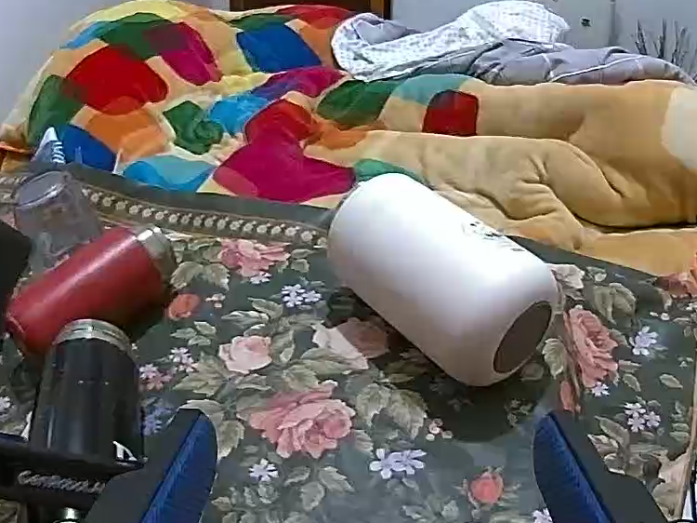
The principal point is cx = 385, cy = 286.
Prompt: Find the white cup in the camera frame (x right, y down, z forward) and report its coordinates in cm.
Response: (4.3, 0.7, 30.8)

